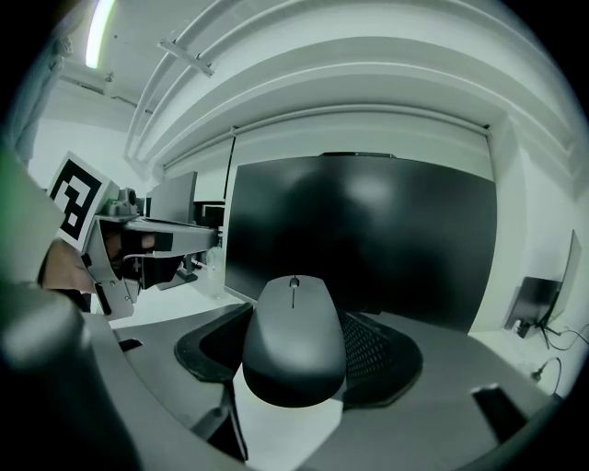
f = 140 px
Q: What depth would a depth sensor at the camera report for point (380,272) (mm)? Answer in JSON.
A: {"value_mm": 181}
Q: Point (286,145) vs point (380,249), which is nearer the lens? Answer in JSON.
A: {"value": "point (380,249)"}
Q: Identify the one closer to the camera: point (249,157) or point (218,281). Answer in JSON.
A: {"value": "point (218,281)"}
